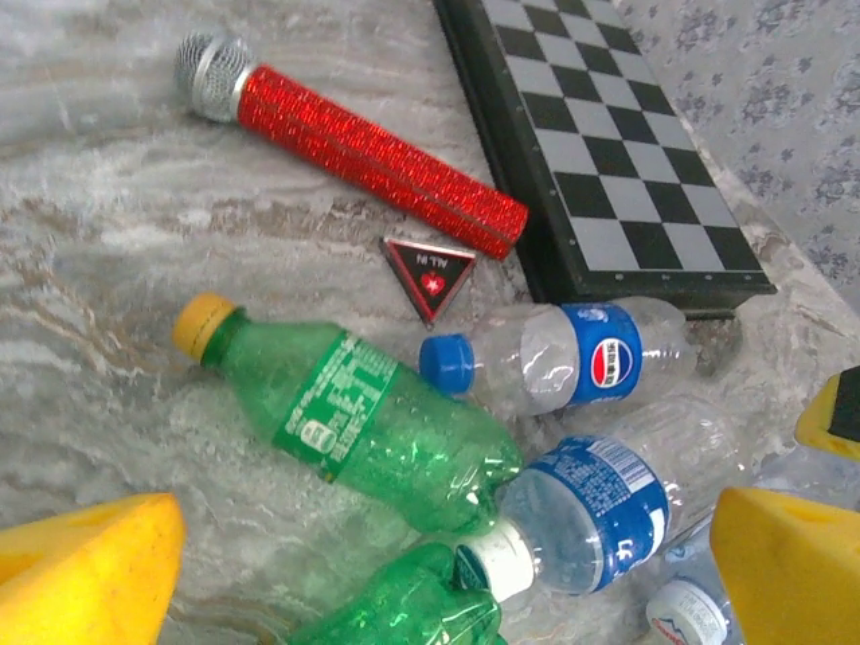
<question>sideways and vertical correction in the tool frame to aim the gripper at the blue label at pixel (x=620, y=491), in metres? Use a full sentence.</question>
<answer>In the gripper's own frame, pointing the fingers straight at the blue label at pixel (x=620, y=491) calls for a shift of 0.078 metres to the right and 0.093 metres down.</answer>
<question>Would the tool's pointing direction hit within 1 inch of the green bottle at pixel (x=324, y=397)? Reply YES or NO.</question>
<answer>NO</answer>
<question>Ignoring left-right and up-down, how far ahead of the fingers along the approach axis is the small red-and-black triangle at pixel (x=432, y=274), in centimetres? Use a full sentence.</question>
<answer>Ignoring sideways offset, the small red-and-black triangle at pixel (x=432, y=274) is ahead of the fingertips along the tool axis by 23.6 centimetres.</answer>
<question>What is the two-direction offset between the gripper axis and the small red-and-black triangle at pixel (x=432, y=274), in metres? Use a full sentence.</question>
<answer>Aligning the claw with the small red-and-black triangle at pixel (x=432, y=274) in the gripper's frame takes 0.007 metres to the left and 0.041 metres down.</answer>
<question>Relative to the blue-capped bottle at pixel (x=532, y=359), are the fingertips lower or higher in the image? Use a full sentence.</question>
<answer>In the image, the fingertips appear lower than the blue-capped bottle at pixel (x=532, y=359).</answer>
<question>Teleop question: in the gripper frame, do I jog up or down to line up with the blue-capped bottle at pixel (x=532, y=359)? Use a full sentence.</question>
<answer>To aim directly at the blue-capped bottle at pixel (x=532, y=359), the end effector must shift, in its own frame, down.</answer>
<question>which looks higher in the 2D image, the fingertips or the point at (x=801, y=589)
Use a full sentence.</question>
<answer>The fingertips are higher in the 2D image.</answer>
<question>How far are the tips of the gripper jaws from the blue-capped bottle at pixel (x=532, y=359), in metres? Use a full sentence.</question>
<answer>Measured from the fingertips, the blue-capped bottle at pixel (x=532, y=359) is 0.174 metres away.</answer>
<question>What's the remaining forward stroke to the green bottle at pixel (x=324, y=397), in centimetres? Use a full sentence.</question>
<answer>Looking down the gripper's axis, the fingertips are behind the green bottle at pixel (x=324, y=397) by 10.7 centimetres.</answer>
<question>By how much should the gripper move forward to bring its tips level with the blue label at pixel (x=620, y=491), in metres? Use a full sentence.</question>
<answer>The blue label at pixel (x=620, y=491) lies ahead of the gripper tips, along the gripper axis, by 0.107 metres.</answer>
